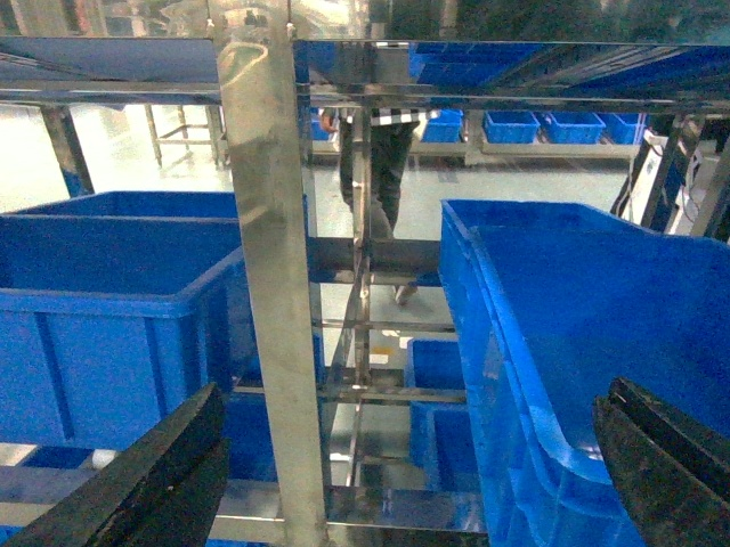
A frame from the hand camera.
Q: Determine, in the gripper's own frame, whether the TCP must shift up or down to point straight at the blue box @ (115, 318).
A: down
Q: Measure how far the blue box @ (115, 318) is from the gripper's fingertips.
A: 388 mm
